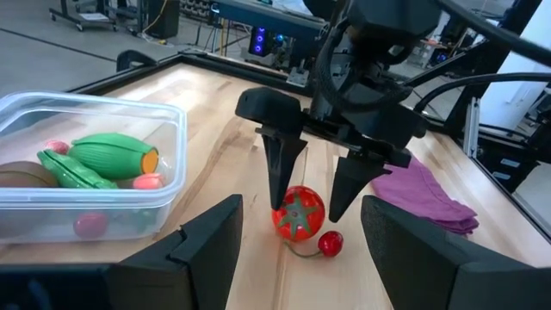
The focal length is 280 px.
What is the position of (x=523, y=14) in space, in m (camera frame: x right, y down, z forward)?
(0.432, -0.252, 0.485)

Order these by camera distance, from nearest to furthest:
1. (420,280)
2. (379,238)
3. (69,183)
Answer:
(420,280) → (379,238) → (69,183)

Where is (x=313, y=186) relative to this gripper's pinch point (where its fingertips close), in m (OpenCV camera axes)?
(0.035, 0.017, 0.241)

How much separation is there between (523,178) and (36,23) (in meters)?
2.871

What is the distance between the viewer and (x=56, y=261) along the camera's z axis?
201 mm

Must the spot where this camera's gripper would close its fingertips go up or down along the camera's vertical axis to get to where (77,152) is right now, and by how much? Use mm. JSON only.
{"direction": "up", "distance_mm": 24}

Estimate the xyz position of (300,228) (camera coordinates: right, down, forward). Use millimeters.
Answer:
(20, 64, 252)

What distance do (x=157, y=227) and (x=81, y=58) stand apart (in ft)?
6.415

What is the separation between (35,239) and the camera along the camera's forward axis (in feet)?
0.666

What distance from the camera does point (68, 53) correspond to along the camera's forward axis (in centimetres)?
172.5

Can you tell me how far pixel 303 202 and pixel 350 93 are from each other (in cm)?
10.6

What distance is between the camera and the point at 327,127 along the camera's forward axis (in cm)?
25.3

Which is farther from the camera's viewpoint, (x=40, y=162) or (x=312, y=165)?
(x=312, y=165)

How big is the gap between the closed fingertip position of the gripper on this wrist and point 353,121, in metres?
0.117

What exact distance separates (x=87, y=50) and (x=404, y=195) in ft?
7.033

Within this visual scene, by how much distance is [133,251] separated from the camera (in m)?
0.219

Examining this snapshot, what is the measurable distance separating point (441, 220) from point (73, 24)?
9.012 ft

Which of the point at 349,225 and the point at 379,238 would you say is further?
the point at 349,225

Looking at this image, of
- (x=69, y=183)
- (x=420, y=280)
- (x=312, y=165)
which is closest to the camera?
(x=420, y=280)

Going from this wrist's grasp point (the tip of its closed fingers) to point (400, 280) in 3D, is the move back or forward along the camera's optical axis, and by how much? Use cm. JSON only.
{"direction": "back", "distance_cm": 3.1}

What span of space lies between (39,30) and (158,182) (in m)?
2.414

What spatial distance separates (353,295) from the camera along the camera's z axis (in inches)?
9.20

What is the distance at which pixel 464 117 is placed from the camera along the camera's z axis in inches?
23.16

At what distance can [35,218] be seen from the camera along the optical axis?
0.190m

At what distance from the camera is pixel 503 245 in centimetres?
33.5

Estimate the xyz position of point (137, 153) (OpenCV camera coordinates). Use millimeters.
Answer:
(-133, -4, 262)

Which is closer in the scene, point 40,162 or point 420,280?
point 420,280
